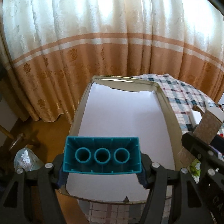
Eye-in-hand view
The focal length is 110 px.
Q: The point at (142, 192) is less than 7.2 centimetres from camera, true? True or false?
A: false
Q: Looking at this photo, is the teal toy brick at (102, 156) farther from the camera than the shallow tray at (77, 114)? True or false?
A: false
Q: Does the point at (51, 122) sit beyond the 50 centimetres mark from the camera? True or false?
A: true
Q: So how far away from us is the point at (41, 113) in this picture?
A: roughly 85.8 centimetres
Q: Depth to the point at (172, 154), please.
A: roughly 17.2 centimetres
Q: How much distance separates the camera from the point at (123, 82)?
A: roughly 30.1 centimetres
